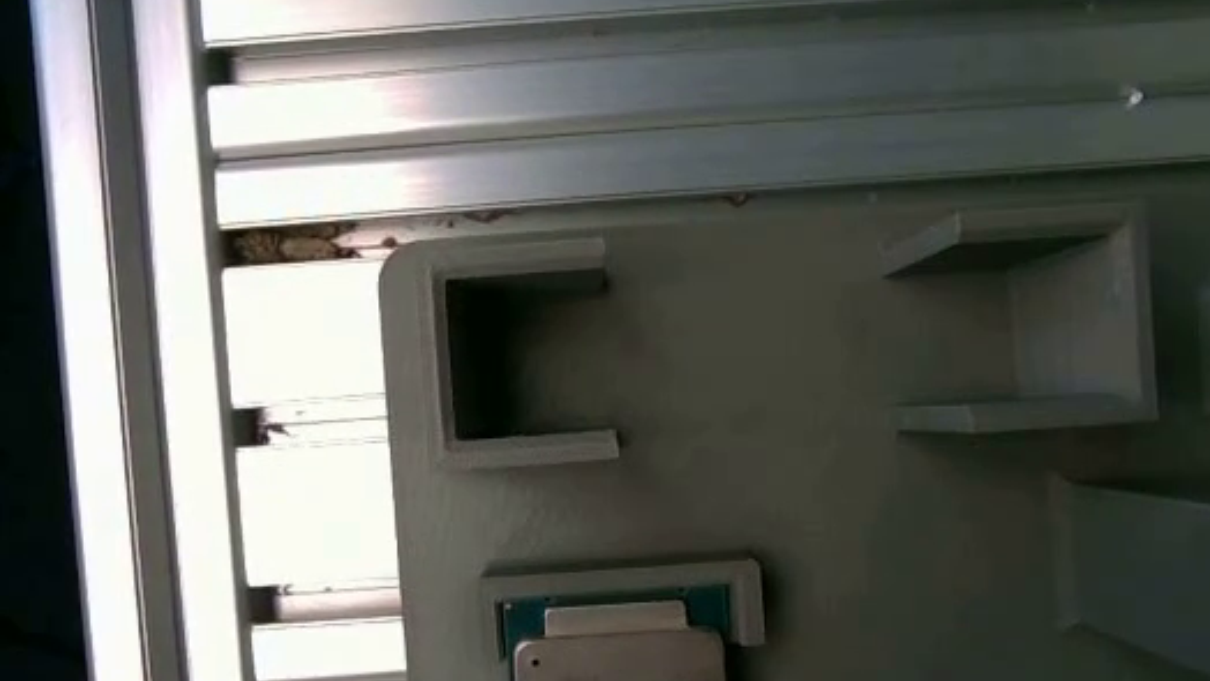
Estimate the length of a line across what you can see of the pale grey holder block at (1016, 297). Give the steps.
Real size ~ 3.8 cm
Opposite edges: (1011, 211), (1026, 430)
Apparent size = sqrt((1026 - 1011)**2 + (430 - 211)**2) = 220 px
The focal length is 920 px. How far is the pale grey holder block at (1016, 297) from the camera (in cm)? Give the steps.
Distance = focal length * real size / apparent size = 920 * 3.8 / 220 = 15.9 cm
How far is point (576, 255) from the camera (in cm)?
15.8
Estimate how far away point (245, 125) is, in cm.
20.2
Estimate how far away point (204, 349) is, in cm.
20.3
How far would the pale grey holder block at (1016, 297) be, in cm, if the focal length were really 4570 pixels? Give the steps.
Distance = focal length * real size / apparent size = 4570 * 3.8 / 220 = 78.9 cm
